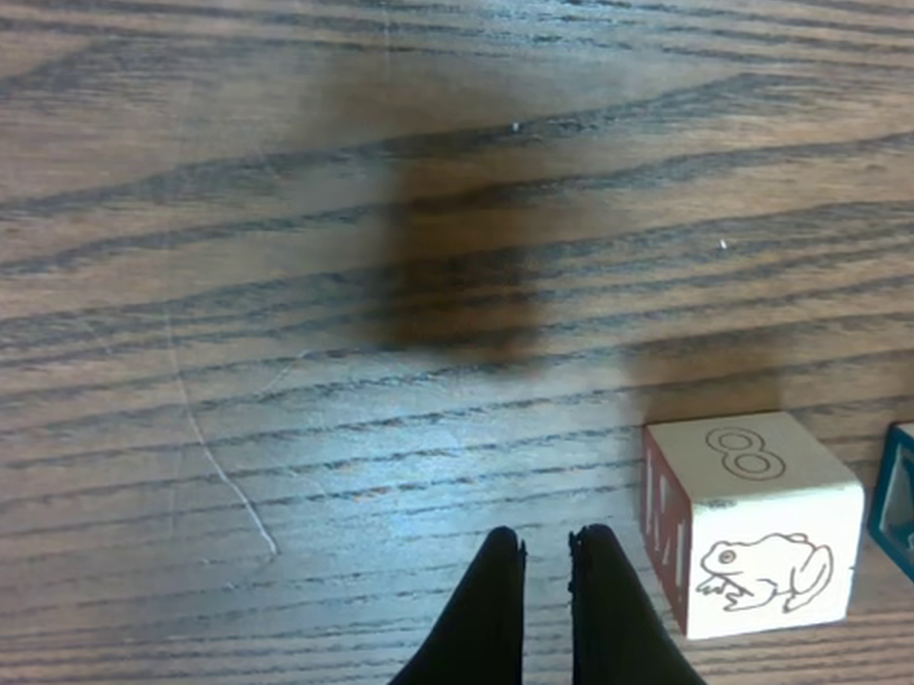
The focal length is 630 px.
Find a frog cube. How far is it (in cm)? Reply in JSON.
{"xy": [753, 501], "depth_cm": 10.4}
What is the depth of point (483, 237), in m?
0.11
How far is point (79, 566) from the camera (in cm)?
12.7
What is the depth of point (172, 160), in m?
0.10
